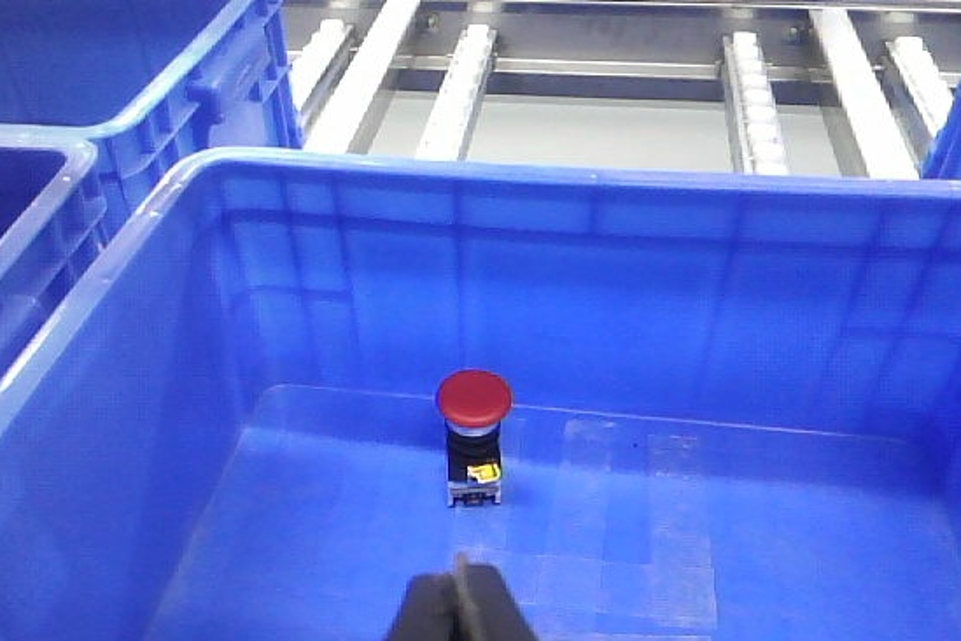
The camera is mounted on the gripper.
How much left-right adjustment before the fingers are lined up with the box at [97, 528]? In inches, please. Answer: left 6.0
I'd like the distance from the camera to the box at [97, 528]. In inches, please. Digits only. Answer: 14.7
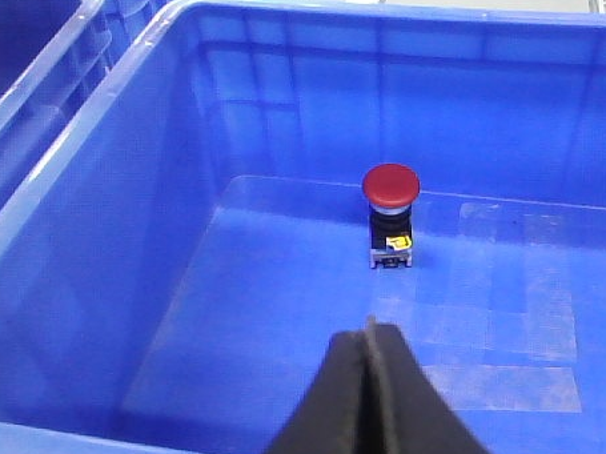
How much left-right adjustment before the fingers are lined up with the box at [332, 15]? In inches, please. Answer: left 0.8
I'd like the distance from the camera to the box at [332, 15]. In inches, please. Digits only. Answer: 17.1
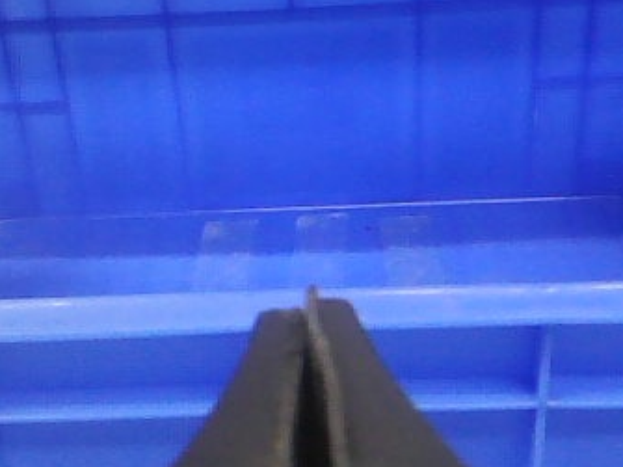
I'd like the distance from the camera to the box at [315, 313]. In inches, please. Digits only. Answer: 4.3
